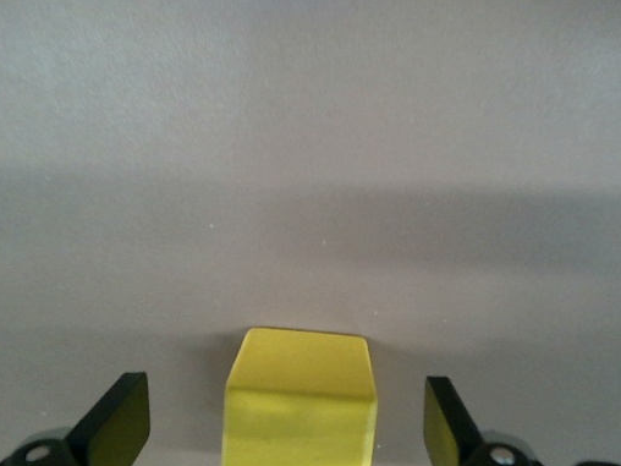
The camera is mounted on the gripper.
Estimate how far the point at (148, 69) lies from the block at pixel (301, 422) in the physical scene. 13.9cm.
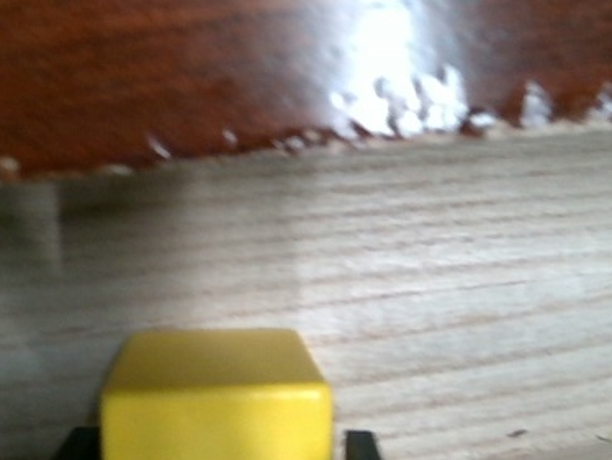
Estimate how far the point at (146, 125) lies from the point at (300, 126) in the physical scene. 2.2cm.
